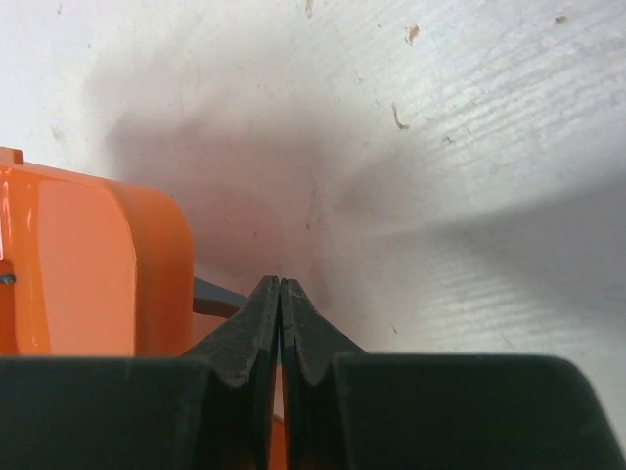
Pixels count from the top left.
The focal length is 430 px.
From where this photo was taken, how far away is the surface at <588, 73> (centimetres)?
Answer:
11.8
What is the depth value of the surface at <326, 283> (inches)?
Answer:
7.9
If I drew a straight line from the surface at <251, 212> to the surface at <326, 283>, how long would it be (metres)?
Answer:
0.054
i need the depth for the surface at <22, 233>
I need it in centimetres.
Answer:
26.0
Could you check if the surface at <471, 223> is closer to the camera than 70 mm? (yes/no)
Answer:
no
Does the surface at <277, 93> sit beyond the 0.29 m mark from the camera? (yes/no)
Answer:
no
